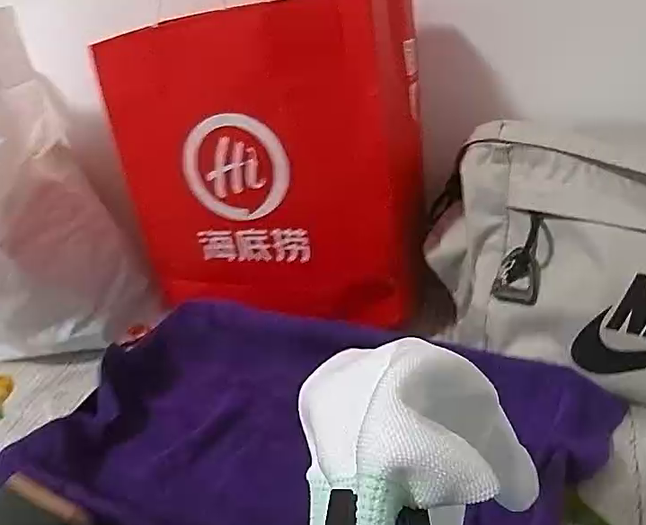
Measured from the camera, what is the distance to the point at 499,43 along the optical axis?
1.408ft

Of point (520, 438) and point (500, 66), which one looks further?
point (500, 66)

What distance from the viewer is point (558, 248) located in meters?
0.347

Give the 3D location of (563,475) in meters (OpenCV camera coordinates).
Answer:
(0.134, 0.115, 0.270)

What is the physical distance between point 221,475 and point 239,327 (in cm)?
13.9

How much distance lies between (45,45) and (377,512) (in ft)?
2.035

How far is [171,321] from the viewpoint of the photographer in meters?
0.463

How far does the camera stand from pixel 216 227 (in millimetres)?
440

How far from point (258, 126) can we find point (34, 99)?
0.211m

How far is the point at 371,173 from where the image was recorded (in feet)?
1.242

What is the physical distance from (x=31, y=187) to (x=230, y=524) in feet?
1.044

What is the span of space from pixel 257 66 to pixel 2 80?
0.713 ft

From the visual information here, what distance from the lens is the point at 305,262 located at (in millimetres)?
427

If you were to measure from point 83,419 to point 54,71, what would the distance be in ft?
1.306

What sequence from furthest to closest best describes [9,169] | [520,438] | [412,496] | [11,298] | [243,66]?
[11,298] → [9,169] → [243,66] → [520,438] → [412,496]

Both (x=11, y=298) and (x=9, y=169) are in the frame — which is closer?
(x=9, y=169)

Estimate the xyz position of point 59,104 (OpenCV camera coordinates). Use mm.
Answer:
(-297, -189, 562)

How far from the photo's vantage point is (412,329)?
460mm

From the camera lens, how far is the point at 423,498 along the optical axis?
105 millimetres

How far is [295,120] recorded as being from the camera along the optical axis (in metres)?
0.374

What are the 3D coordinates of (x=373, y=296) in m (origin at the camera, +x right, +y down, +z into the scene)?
(0.039, 0.026, 0.426)

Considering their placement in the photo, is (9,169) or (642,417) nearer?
(642,417)

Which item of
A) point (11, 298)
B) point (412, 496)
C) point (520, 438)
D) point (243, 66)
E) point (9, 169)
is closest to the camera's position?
point (412, 496)
